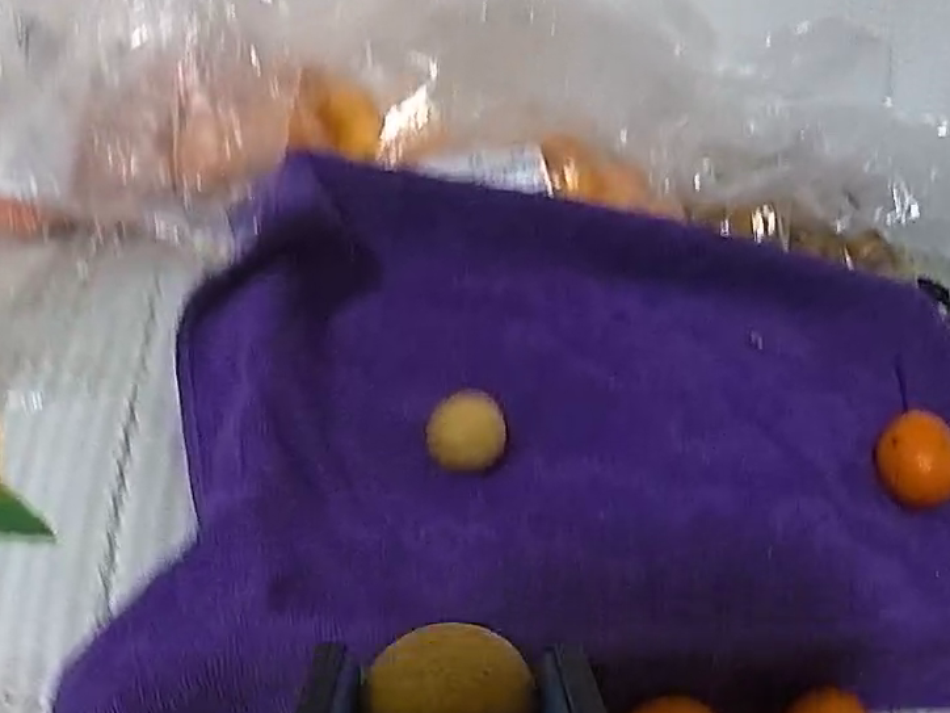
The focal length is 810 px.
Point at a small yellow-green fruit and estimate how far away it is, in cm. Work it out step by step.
Pixel: (470, 436)
Edge pixels: (466, 390), (466, 472)
Size in pixels = 472 - 390 = 82 px
True size ~ 2.5 cm
Distance from the camera = focal length * true size / size in pixels = 810 * 2.5 / 82 = 24.7 cm
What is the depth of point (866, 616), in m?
0.258
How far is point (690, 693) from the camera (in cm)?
20.1
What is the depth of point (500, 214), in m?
0.324
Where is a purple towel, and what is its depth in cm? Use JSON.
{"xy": [689, 514], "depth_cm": 27.0}
